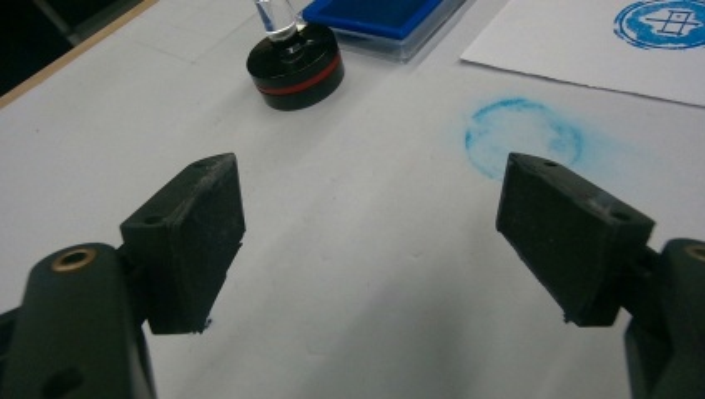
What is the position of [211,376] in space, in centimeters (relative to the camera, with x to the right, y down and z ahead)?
(-5.0, 6.3, 12.8)

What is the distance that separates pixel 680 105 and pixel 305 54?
0.168 m

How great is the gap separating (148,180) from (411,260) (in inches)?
6.13

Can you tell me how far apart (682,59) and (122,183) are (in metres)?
0.285

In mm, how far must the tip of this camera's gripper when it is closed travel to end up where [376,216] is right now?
43

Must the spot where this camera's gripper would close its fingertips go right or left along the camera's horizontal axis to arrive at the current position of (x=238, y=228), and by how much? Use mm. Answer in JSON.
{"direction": "left", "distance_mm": 38}

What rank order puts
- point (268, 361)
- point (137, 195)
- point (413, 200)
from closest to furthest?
point (268, 361), point (413, 200), point (137, 195)

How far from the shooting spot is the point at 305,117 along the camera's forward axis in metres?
0.198

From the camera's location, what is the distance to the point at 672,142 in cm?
13.5

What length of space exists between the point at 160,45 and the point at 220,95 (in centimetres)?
12.4

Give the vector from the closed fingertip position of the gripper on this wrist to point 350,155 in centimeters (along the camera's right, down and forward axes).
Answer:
(-0.6, -1.7, 6.5)

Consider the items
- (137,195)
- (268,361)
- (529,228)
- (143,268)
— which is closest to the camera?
(143,268)

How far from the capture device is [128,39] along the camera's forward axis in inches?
13.05

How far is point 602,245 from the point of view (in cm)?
7.2

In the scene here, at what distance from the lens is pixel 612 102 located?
0.152 meters

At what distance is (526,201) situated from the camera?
95mm

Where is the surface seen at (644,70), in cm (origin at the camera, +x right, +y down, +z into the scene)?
(12.7, -5.7, 15.7)

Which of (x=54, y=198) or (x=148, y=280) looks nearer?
(x=148, y=280)

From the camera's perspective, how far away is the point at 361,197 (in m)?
0.157

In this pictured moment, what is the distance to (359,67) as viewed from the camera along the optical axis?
0.696 feet

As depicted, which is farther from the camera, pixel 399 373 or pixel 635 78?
pixel 635 78

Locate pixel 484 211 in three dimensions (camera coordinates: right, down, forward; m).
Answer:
(0.050, 0.005, 0.138)

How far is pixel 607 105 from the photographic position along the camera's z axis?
0.152m

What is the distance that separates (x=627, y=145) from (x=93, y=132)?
30.9 centimetres

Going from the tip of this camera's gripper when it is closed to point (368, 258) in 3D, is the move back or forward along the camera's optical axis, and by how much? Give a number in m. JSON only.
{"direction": "forward", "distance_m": 0.032}

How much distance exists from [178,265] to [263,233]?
3.45 inches
